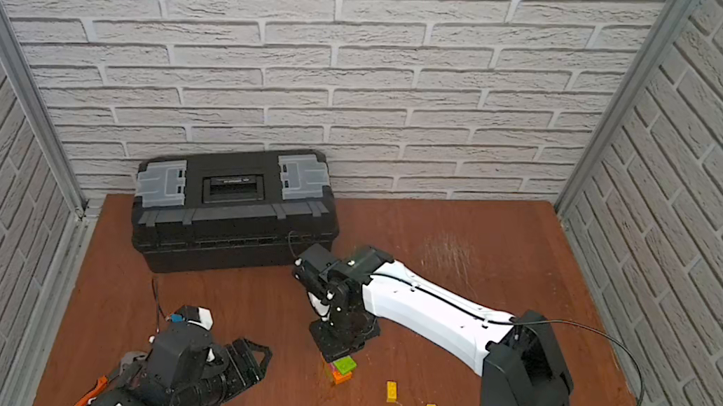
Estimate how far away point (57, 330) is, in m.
1.008
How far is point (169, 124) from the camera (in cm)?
109.8
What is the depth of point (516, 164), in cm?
117.6
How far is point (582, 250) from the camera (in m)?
1.205
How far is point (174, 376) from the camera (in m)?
0.578
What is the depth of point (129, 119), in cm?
108.7
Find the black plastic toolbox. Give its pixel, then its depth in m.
(272, 208), 0.986 m
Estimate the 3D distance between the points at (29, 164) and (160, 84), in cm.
32.2
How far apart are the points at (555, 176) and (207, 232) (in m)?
0.833
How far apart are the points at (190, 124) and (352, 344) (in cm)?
60.8
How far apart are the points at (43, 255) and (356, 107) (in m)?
0.753
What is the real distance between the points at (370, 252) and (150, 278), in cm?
59.0
